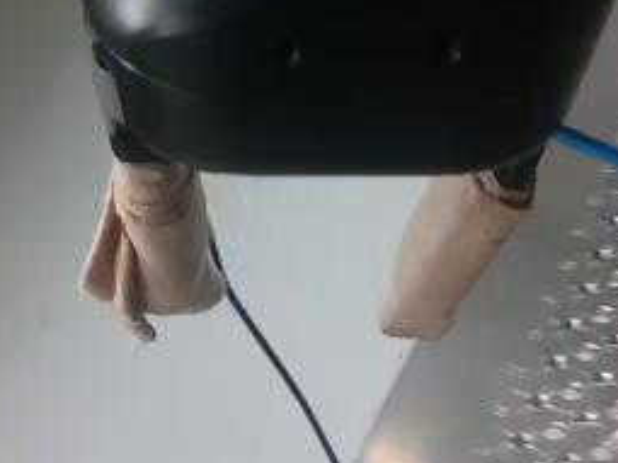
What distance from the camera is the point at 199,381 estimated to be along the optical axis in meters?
1.177

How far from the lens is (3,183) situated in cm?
157.6

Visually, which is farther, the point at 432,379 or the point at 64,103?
the point at 64,103

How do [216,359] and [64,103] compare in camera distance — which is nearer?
[216,359]

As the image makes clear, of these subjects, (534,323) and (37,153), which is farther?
(37,153)

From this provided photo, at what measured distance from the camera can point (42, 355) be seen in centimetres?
129.7

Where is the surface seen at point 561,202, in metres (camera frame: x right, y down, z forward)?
(0.128, -0.015, 0.385)

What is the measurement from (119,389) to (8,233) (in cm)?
47.9

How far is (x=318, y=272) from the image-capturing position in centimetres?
119.3

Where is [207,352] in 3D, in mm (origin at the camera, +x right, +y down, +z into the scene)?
(-167, 200, 1200)

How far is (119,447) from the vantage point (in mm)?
1162

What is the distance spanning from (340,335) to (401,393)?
77.4 centimetres

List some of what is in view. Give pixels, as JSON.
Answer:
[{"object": "thin black wire", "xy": [279, 367]}]

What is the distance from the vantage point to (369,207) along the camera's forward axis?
123.2cm

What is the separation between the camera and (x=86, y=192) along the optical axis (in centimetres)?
147.8

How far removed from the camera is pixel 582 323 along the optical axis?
1.136 ft

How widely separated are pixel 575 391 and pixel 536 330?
0.033 m
